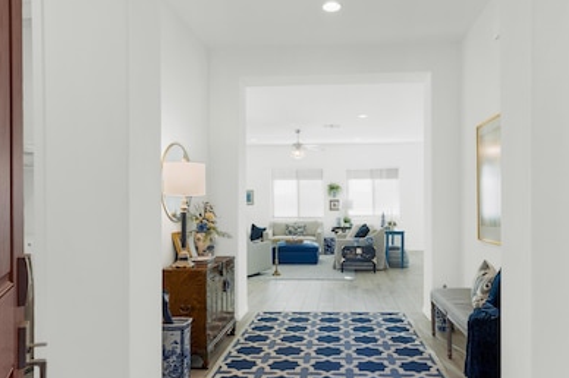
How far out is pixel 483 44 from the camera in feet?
12.7

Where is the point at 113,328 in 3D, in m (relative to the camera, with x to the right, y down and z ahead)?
(-0.91, 0.76, 2.52)

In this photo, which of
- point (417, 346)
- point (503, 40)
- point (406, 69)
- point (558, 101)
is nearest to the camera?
point (558, 101)

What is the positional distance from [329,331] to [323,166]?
7.67 m

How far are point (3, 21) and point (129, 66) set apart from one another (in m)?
1.70

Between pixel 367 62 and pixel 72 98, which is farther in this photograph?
pixel 367 62

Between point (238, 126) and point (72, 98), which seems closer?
point (72, 98)

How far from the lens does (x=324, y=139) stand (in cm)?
1114

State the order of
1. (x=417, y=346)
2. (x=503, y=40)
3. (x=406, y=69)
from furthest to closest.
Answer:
1. (x=406, y=69)
2. (x=417, y=346)
3. (x=503, y=40)

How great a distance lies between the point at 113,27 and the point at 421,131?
8.26 m

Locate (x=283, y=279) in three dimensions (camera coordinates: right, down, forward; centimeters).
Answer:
(1, 149, 755)

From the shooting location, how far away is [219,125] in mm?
4965

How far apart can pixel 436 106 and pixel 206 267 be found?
2.80 meters

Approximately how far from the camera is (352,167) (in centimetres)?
1164

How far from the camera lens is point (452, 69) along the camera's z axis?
4638 millimetres

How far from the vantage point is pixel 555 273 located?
2215 mm

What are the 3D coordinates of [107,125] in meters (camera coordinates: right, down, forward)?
(-0.94, -0.34, 2.57)

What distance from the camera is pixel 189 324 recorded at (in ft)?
10.6

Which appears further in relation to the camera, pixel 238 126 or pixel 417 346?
pixel 238 126

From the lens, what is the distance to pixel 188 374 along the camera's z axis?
3.18m

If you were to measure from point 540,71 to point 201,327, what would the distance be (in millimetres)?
2797

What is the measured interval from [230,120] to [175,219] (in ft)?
4.54

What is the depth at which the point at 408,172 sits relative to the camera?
11316 mm
